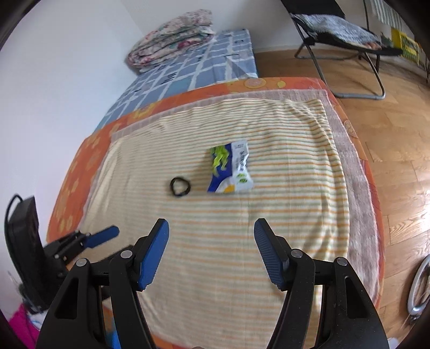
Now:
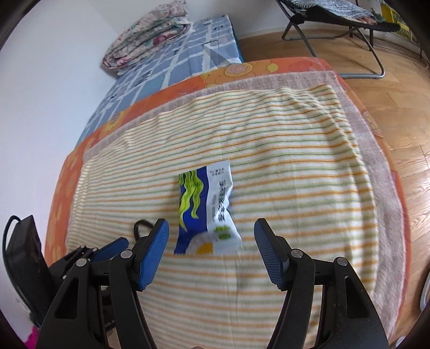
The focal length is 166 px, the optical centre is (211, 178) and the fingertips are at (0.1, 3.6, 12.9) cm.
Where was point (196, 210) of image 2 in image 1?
[225, 165]
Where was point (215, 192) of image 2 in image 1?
[237, 156]
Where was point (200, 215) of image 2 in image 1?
[227, 168]
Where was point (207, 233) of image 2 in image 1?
[232, 178]
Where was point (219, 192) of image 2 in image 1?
[240, 157]
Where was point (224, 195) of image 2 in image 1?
[243, 158]
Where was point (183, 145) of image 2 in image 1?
[213, 130]
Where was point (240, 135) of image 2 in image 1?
[254, 126]
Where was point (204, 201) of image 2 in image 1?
[230, 161]
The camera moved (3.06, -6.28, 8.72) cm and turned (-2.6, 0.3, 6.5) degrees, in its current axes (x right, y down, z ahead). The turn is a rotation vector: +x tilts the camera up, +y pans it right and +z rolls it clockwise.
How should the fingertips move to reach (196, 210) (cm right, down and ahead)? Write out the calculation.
Same point in image 1: (225, 165)
Lens distortion: small
Without the rotation = (225, 165) rotated by (2.6, -0.3, -6.5) degrees = (222, 156)
Disparity in y = 156 - 210 = -54 px
Pixels from centre = 156 - 178 = -22 px
Depth = (focal length × move down - pixels from centre × move ahead) / disparity = (166 × (-6.28) - (-22) × 8.72) / (-54) = (-1042.48 - (-191.84)) / (-54) = -850.64 / (-54) = 15.8 cm
Right of the camera = (x - centre x) × depth / focal length = (196 - 211) × 15.8 / 166 = -1.4 cm
Down from the camera = (y - centre y) × depth / focal length = (210 - 178) × 15.8 / 166 = 3.0 cm
From the fingertips = (right, down, depth) - fingertips = (-1.4, 3.0, 15.8) - (0.1, 3.6, 12.9) = (-1.5, -0.6, 2.9) cm
Between the fingers? no
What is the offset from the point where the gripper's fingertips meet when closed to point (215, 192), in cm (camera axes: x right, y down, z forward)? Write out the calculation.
Same point in image 1: (237, 156)
Lens distortion: small
Without the rotation = (237, 156) rotated by (2.6, -0.3, -6.5) degrees = (233, 146)
Disparity in y = 146 - 192 = -46 px
Pixels from centre = 146 - 178 = -32 px
Depth = (focal length × move down - pixels from centre × move ahead) / disparity = (166 × (-6.28) - (-32) × 8.72) / (-46) = (-1042.48 - (-279.04)) / (-46) = -763.44 / (-46) = 16.6 cm
Right of the camera = (x - centre x) × depth / focal length = (215 - 211) × 16.6 / 166 = 0.4 cm
Down from the camera = (y - centre y) × depth / focal length = (192 - 178) × 16.6 / 166 = 1.4 cm
From the fingertips = (right, down, depth) - fingertips = (0.4, 1.4, 16.6) - (0.1, 3.6, 12.9) = (0.3, -2.2, 3.7) cm
Between the fingers? no
